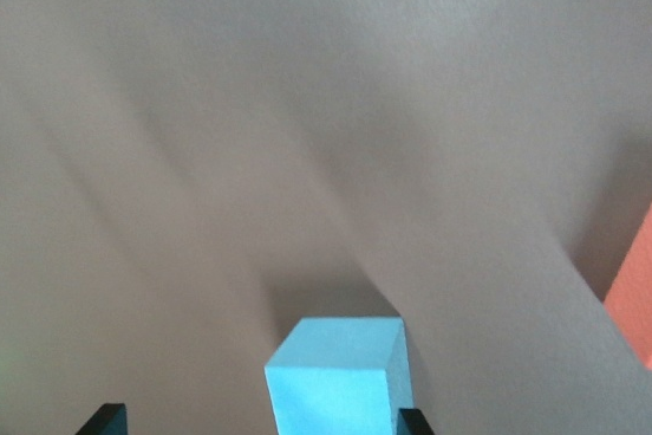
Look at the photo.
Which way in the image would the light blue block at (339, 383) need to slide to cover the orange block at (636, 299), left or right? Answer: right
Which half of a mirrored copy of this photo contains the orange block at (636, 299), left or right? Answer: left
